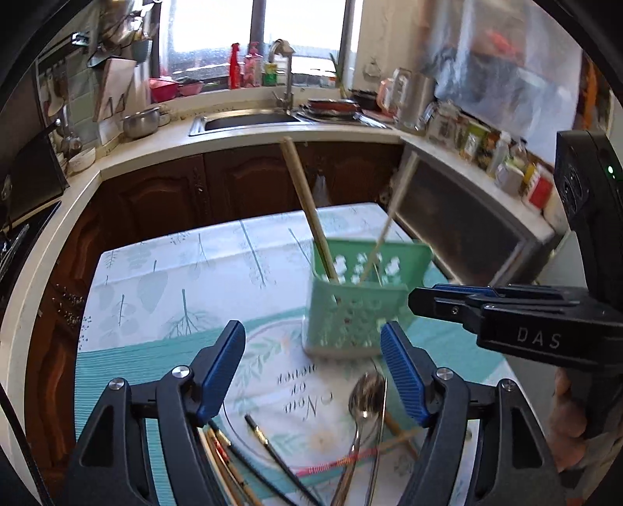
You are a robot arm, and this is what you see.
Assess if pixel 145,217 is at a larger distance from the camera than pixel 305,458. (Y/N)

Y

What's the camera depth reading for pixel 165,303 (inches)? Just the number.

12.6

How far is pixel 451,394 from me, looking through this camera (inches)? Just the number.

2.5

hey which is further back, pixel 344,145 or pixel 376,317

pixel 344,145

